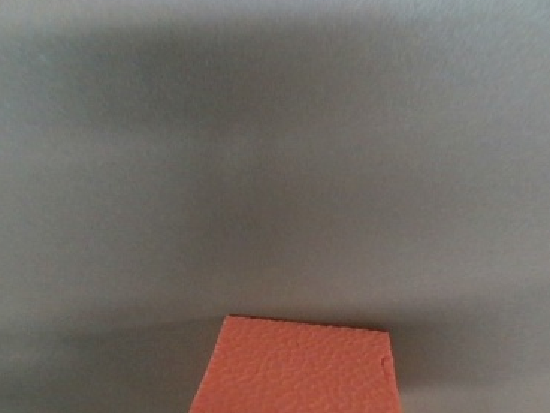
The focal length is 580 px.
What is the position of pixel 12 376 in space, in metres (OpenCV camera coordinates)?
(-0.101, 0.066, 0.225)

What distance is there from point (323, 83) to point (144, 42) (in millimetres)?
56

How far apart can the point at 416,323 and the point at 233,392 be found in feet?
0.240

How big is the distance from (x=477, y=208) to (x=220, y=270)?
89mm

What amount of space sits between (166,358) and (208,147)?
0.269 ft

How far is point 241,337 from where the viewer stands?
19.2 cm

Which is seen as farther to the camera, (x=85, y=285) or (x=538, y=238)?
(x=85, y=285)

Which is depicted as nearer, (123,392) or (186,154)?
(186,154)

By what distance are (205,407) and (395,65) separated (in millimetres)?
114

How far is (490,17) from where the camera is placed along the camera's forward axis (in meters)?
0.169

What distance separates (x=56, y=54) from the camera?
18.6cm

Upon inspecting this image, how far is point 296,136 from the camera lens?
186 mm

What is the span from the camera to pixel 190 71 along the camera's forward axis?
0.183 meters

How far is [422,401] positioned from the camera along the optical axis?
0.688ft

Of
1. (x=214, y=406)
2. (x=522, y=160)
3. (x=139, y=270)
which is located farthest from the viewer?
(x=139, y=270)

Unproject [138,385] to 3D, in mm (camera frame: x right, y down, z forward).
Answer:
(-52, 69, 220)

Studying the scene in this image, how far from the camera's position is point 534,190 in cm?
18.2

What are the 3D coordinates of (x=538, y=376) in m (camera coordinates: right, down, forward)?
(0.097, 0.062, 0.201)

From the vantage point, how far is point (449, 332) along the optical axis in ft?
0.656

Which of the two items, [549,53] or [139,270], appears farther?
[139,270]

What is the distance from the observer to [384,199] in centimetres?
18.8

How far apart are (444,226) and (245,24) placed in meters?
0.089

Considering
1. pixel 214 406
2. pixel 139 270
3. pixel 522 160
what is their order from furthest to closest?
pixel 139 270
pixel 522 160
pixel 214 406
